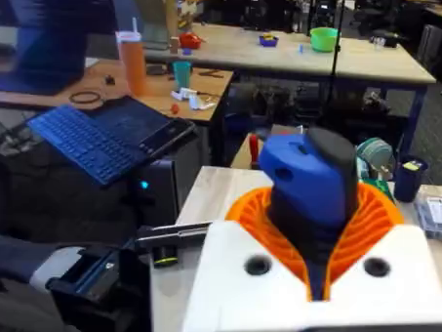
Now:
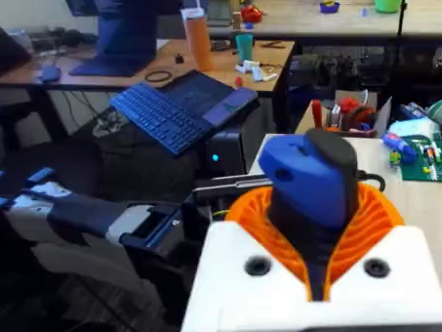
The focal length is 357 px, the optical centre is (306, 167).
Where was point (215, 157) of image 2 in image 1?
[144, 184]
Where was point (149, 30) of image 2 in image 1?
[77, 48]
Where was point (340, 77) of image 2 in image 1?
[276, 108]
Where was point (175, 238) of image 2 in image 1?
[108, 282]
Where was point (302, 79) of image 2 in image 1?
[239, 107]
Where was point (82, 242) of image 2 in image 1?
[0, 287]
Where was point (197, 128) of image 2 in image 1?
[129, 157]
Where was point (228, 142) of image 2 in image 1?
[160, 169]
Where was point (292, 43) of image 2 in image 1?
[230, 73]
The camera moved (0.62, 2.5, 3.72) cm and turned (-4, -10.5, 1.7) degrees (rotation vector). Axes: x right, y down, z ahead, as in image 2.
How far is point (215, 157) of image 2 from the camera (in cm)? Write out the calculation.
Same point in image 1: (144, 184)
Lens distortion: small
Corrected for the turn = (144, 184) rotated by (4, 10.5, -1.7) degrees = (218, 162)
Parallax in y = 162 - 157 = 5 px, too small to triangulate
Depth ≈ 164.4 cm
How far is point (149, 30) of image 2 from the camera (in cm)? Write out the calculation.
Same point in image 1: (77, 48)
Lens distortion: small
Corrected for the turn = (77, 48) rotated by (4, 10.5, -1.7) degrees = (153, 38)
Parallax in y = 38 - 30 = 8 px, too small to triangulate
Depth ≈ 174.7 cm
